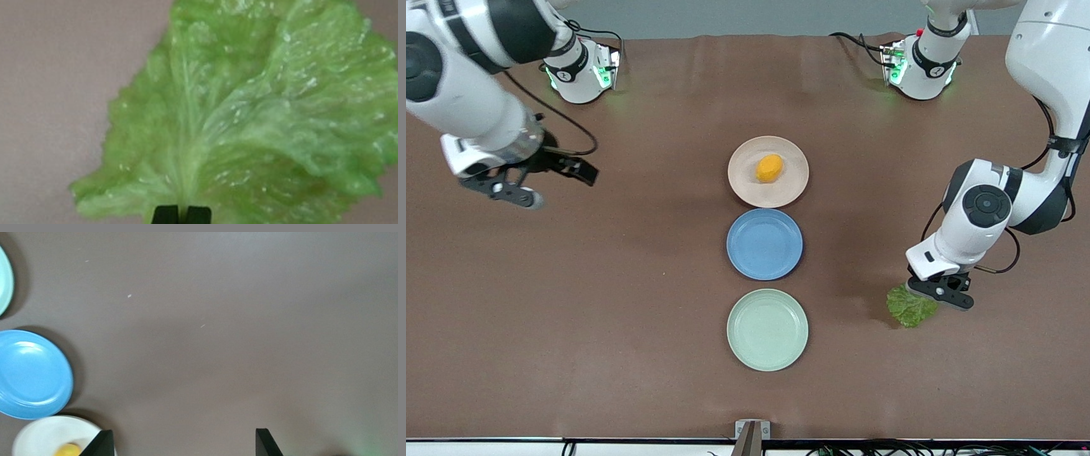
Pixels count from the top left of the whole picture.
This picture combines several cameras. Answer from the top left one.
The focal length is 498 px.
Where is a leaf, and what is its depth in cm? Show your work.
Pixel: (265, 119)
Edge pixels: (145, 60), (363, 197)
Size in the image = √((363 - 145)² + (197 - 60)²) = 257 px
True size ≈ 9.5 cm
Distance = focal length · true size / size in the image = 498 · 9.5 / 257 = 18.4 cm
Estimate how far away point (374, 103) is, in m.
0.174
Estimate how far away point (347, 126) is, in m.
0.173
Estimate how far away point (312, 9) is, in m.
0.184
